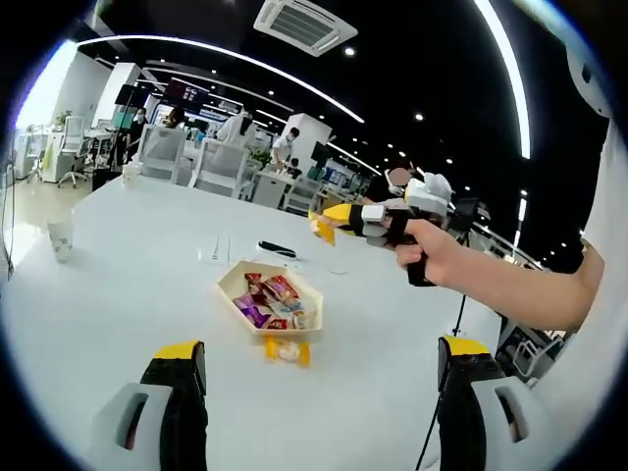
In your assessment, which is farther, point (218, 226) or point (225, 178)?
point (225, 178)

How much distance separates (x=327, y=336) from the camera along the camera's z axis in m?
0.38

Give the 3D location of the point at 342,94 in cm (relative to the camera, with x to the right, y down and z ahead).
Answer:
(50.6, -306.5, 340.7)

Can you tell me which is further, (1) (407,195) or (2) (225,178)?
(2) (225,178)

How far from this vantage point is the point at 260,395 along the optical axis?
206 millimetres

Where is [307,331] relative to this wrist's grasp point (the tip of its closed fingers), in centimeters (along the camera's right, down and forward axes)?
(-1.5, 9.4, 20.2)

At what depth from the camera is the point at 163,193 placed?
632mm

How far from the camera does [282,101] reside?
4.63 m

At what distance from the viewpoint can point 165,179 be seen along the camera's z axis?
1475 millimetres

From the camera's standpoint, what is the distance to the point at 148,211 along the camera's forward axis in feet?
1.54

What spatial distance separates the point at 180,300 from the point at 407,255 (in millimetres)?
365

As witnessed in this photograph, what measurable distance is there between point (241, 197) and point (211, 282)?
1.80 m

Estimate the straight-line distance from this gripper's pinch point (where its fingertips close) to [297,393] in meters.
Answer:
0.19

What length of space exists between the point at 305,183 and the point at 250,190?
33.31 inches

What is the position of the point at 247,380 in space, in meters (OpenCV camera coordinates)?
(-0.093, 0.179, 0.221)

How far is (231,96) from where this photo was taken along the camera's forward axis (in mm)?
4483

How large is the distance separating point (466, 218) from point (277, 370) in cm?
213.5

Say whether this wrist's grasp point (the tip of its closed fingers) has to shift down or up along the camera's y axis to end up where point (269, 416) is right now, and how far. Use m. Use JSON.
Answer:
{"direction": "down", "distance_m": 0.157}

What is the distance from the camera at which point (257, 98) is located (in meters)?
4.54

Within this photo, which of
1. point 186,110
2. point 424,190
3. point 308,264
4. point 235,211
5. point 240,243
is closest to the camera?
point 424,190

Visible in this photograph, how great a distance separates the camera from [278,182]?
110.98 inches

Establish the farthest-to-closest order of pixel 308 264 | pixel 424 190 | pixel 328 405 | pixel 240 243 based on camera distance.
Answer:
1. pixel 308 264
2. pixel 240 243
3. pixel 424 190
4. pixel 328 405

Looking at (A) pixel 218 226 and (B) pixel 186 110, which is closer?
(A) pixel 218 226

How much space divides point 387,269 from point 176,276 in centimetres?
87.5

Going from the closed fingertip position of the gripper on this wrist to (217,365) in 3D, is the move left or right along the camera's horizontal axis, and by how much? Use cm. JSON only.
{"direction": "left", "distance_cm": 13.2}

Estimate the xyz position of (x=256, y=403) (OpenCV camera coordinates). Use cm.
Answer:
(-7.6, 19.6, 19.3)

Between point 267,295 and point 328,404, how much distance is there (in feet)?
0.76
